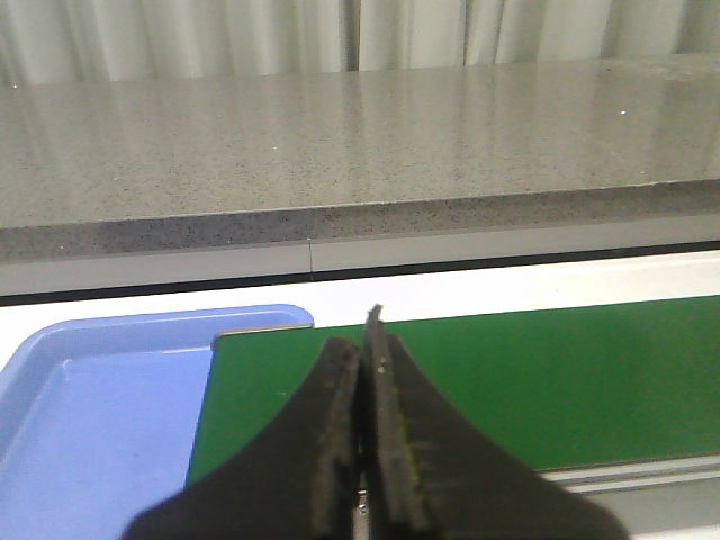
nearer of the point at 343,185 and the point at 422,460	the point at 422,460
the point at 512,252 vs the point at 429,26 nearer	the point at 512,252
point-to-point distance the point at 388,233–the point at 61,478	0.371 meters
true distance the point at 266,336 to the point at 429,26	0.913 meters
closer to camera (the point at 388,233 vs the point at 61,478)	the point at 61,478
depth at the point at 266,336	0.437 meters
